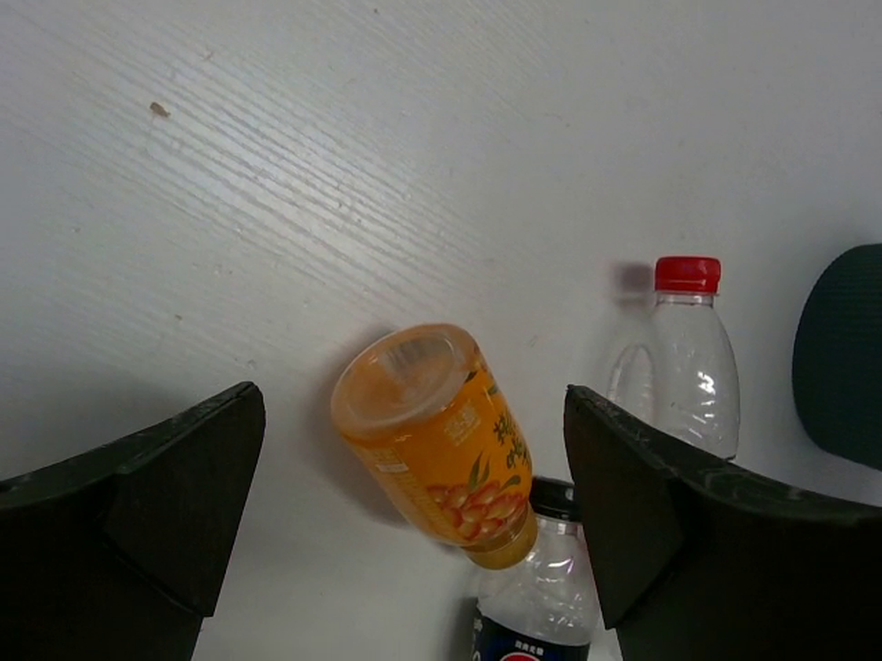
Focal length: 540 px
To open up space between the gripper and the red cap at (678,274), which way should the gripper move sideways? left
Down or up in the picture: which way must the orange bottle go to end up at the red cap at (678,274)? up
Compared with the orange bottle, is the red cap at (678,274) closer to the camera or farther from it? farther
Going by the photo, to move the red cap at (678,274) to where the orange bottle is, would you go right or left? left
